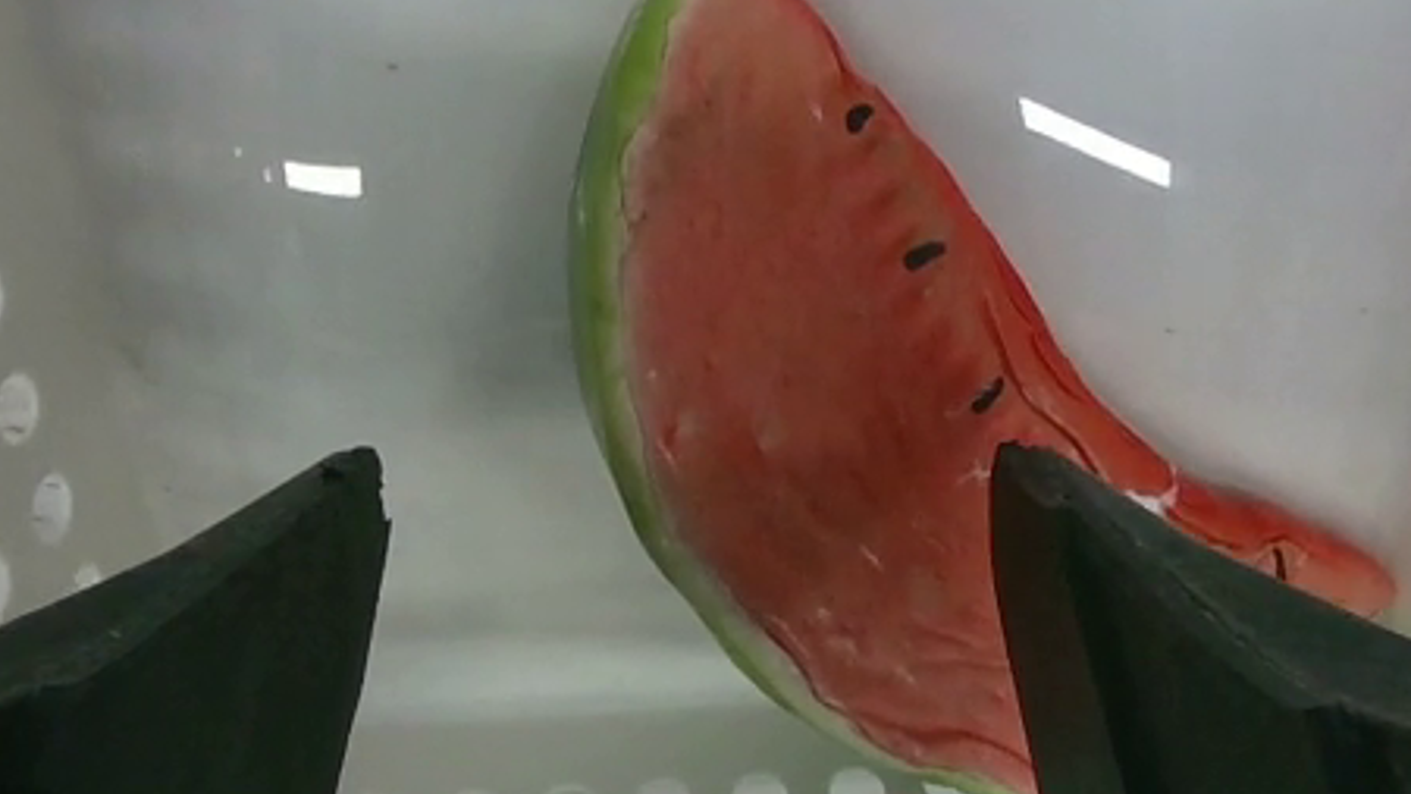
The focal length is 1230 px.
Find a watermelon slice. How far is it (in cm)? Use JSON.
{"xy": [816, 346], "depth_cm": 14.5}
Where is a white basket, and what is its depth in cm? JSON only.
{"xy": [155, 127], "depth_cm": 15.3}
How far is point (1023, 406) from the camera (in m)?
0.161
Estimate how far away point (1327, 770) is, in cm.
6.5
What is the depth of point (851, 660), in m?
0.151
